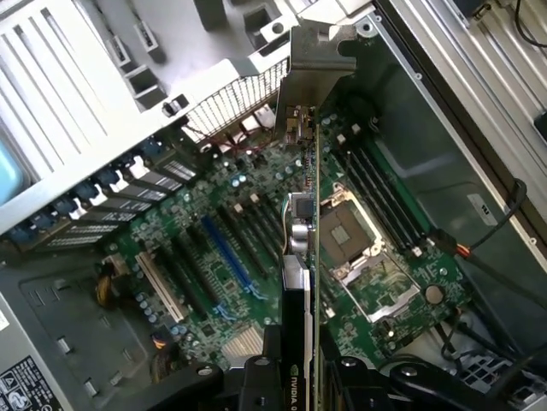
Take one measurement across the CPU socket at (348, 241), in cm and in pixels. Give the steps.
Real size ≈ 8.6 cm
Opposite edges: (322, 202), (365, 267)
Apparent size = √((365 - 322)² + (267 - 202)²) = 78 px
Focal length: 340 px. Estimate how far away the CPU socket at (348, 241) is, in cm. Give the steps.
Distance = focal length × real size / apparent size = 340 × 8.6 / 78 = 37.5 cm
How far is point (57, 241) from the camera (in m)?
0.293
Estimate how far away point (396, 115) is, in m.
0.301
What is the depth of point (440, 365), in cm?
38.3
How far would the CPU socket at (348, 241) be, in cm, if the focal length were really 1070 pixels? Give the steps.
Distance = focal length × real size / apparent size = 1070 × 8.6 / 78 = 118.0 cm
